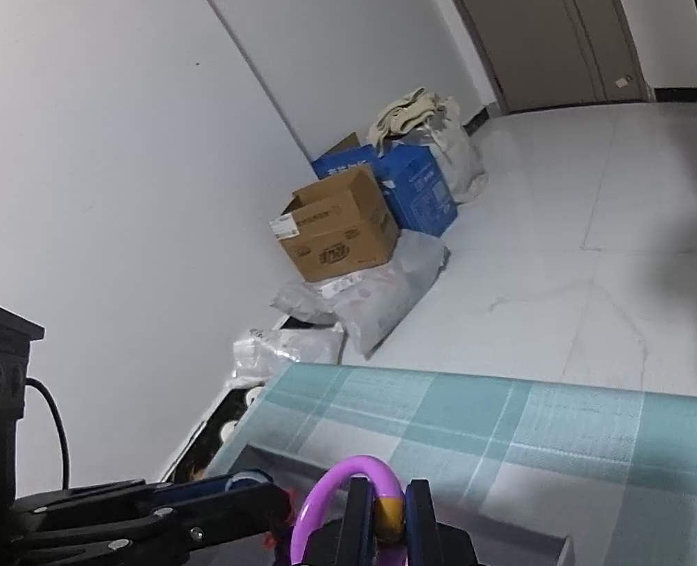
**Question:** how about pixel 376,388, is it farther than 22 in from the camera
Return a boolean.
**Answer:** False

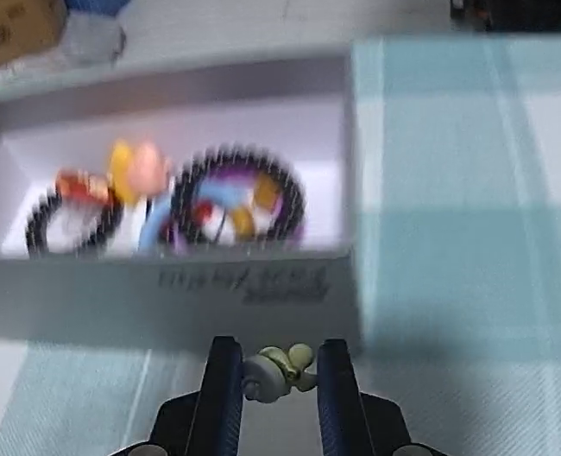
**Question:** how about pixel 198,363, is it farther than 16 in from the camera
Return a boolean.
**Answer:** False

